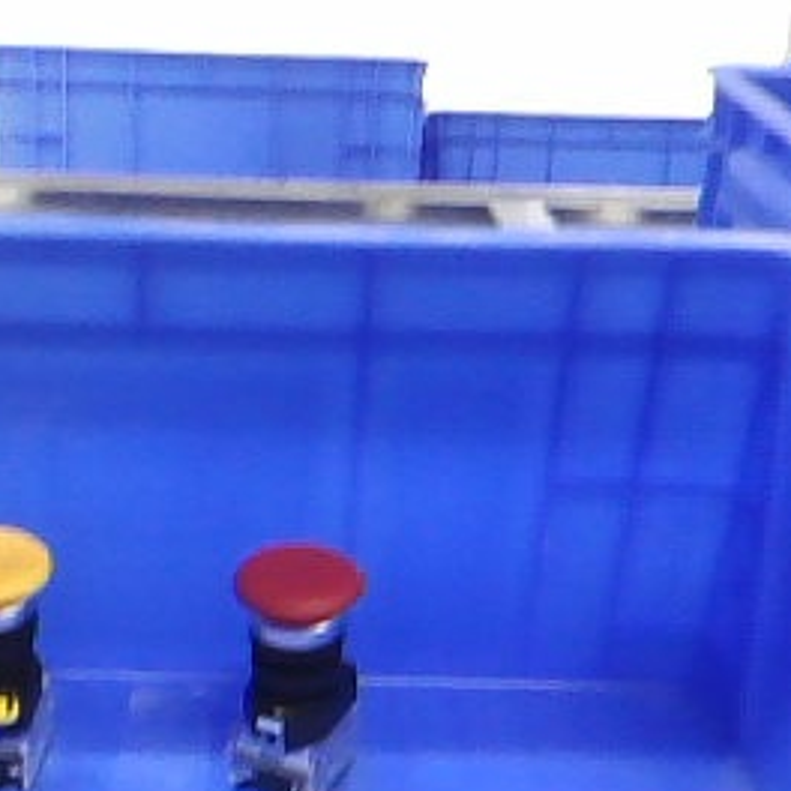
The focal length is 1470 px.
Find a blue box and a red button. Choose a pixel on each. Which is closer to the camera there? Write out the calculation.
Blue box: at (471, 148), depth: about 155.1 cm
Red button: at (298, 585), depth: about 43.3 cm
Compare the depths: 43.3 < 155.1
Closer to the camera: red button
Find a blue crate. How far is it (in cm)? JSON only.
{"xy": [91, 112], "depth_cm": 144.4}
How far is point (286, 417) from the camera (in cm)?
47.3
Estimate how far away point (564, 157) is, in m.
1.549
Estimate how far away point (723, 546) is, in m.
0.493
